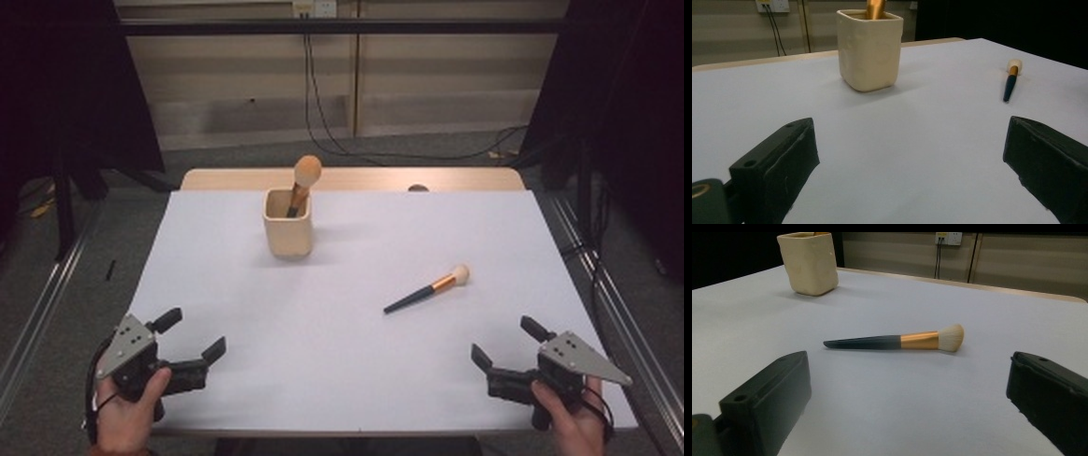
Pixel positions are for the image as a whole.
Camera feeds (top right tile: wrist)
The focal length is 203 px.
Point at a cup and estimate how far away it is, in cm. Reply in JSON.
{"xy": [870, 49], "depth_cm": 28.1}
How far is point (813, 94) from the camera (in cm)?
30.7
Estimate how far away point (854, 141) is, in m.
0.230
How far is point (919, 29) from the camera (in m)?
1.477
